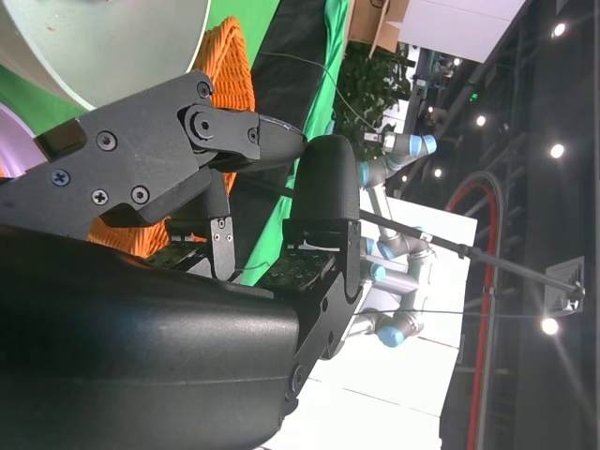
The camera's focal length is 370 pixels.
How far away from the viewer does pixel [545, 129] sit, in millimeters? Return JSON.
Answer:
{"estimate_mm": 3406}
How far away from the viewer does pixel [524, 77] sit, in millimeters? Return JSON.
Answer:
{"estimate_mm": 3897}
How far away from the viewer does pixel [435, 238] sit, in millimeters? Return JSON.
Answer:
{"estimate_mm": 954}
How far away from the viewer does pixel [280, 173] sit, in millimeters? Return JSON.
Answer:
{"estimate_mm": 944}
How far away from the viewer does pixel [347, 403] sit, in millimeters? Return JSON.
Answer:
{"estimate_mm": 1668}
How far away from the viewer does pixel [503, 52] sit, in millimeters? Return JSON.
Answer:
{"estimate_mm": 4340}
